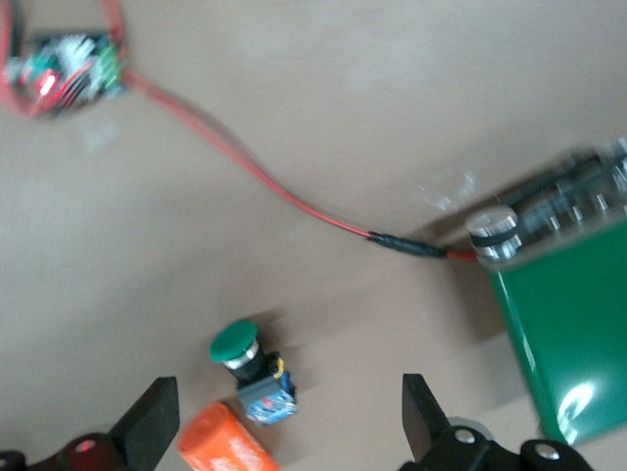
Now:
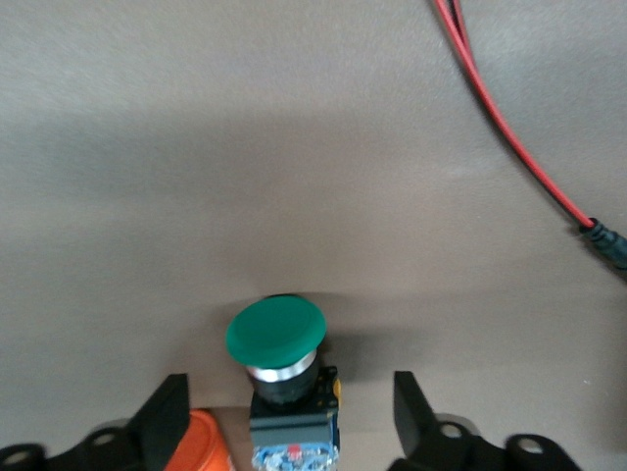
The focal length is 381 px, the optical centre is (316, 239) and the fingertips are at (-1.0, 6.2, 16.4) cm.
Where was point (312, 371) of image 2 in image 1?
[259, 356]
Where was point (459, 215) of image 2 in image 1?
[305, 251]
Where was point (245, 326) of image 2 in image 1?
[217, 344]
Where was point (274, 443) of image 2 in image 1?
[253, 400]
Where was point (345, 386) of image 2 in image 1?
[291, 361]
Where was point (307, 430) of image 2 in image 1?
[266, 387]
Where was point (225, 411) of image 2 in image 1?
[231, 398]
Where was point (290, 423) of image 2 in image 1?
[256, 386]
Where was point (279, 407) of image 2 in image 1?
[248, 380]
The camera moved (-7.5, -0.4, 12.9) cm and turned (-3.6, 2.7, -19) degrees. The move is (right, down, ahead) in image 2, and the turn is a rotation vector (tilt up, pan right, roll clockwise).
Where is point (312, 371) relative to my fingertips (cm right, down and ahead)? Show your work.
Same point in image 1: (259, 356)
Lens distortion: small
Corrected for the turn = (259, 356) rotated by (3.6, -2.7, 19) degrees = (211, 304)
Parallax in x = 211 - 312 = -101 px
Pixels from centre = 211 - 316 = -105 px
Depth = (focal length * move right - pixels from centre * move ahead) / parallax = (381 * (-7.5) - (-105) * 12.9) / (-101) = (-2857.5 - (-1354.5)) / (-101) = -1503 / (-101) = 14.9 cm
Right of the camera = (x - centre x) * depth / focal length = (312 - 316) * 14.9 / 381 = -0.2 cm
Down from the camera = (y - centre y) * depth / focal length = (371 - 239) * 14.9 / 381 = 5.2 cm
Offset = (right, down, depth) - fingertips = (-0.2, 5.2, 14.9) - (-1.0, 6.2, 16.4) = (0.8, -1.0, -1.5) cm
Is that point where the fingertips would close? maybe
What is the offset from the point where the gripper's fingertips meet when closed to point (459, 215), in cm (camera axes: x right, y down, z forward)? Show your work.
Same point in image 1: (305, 251)
Lens distortion: small
Corrected for the turn = (305, 251) rotated by (3.6, -2.7, 19) degrees = (288, 220)
Parallax in x = 288 - 459 = -171 px
Pixels from centre = 288 - 316 = -28 px
Depth = (focal length * move right - pixels from centre * move ahead) / parallax = (381 * (-7.5) - (-28) * 12.9) / (-171) = (-2857.5 - (-361.2)) / (-171) = -2496.3 / (-171) = 14.6 cm
Right of the camera = (x - centre x) * depth / focal length = (459 - 316) * 14.6 / 381 = 5.5 cm
Down from the camera = (y - centre y) * depth / focal length = (215 - 239) * 14.6 / 381 = -0.9 cm
Offset = (right, down, depth) - fingertips = (5.5, -0.9, 14.6) - (-1.0, 6.2, 16.4) = (6.5, -7.1, -1.8) cm
Is that point where the fingertips would close? no
